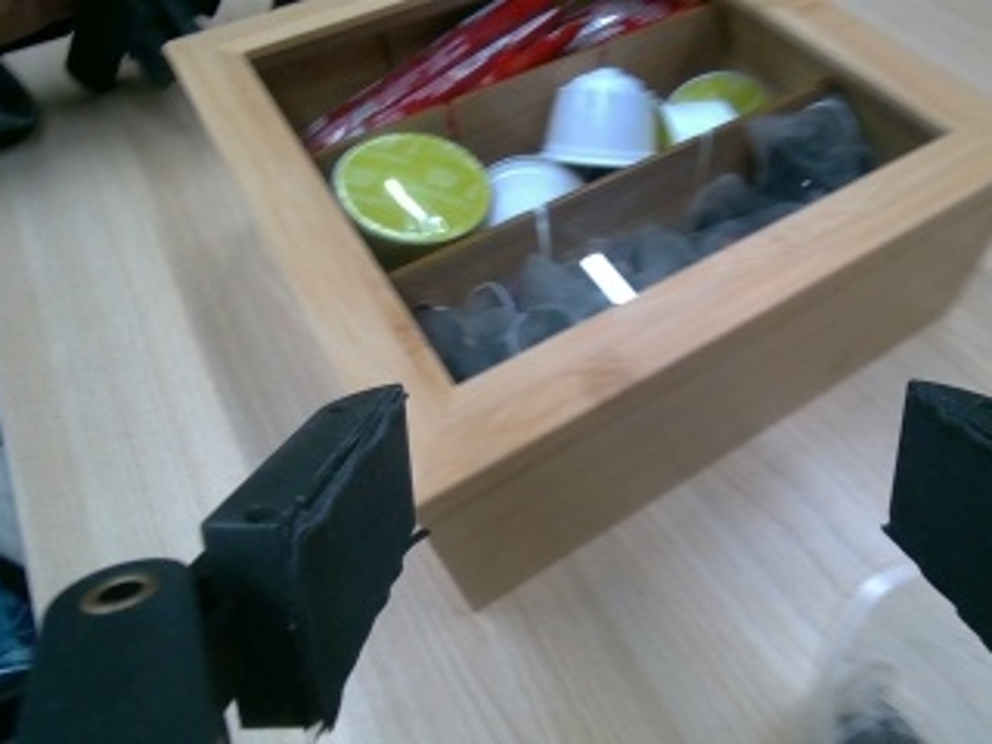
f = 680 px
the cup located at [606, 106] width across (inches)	1.6
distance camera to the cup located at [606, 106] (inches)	10.1
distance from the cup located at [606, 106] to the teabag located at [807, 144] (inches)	3.0
